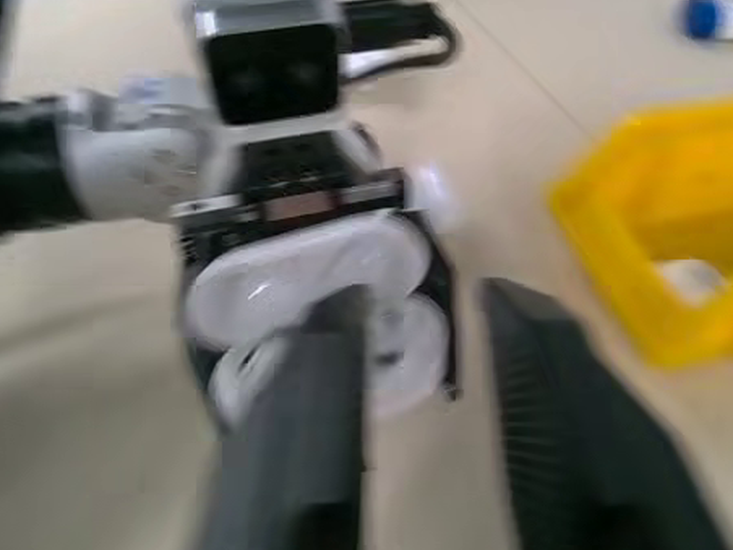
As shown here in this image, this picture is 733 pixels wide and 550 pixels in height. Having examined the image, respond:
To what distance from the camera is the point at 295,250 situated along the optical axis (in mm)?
161

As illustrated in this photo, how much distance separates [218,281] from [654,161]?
28.0cm

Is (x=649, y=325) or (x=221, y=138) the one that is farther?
(x=649, y=325)

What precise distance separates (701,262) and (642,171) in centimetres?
5.9

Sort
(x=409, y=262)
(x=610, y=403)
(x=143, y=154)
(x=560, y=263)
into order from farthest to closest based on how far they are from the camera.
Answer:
1. (x=560, y=263)
2. (x=143, y=154)
3. (x=409, y=262)
4. (x=610, y=403)

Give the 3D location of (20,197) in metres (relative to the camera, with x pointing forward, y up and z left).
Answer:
(0.267, 0.032, 0.142)

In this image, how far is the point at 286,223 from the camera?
0.618ft

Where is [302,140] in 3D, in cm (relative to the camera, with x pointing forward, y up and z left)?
(21.7, 4.6, 2.2)

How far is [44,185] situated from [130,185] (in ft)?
0.111

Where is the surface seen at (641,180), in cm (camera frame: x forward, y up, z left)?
(35.5, 5.3, -15.5)

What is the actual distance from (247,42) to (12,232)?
162mm

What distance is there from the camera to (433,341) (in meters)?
0.142

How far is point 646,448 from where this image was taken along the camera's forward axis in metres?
0.064

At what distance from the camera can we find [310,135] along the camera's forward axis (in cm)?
21.9

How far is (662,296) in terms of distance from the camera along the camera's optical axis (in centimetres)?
29.4

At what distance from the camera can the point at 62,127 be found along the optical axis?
263 mm

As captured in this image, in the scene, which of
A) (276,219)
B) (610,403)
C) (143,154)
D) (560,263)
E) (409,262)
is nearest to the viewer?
(610,403)

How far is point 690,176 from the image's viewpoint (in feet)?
1.192

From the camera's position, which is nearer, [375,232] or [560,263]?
[375,232]

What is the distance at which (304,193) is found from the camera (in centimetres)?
19.7

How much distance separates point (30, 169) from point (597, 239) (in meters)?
0.267

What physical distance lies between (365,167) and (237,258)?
66 millimetres
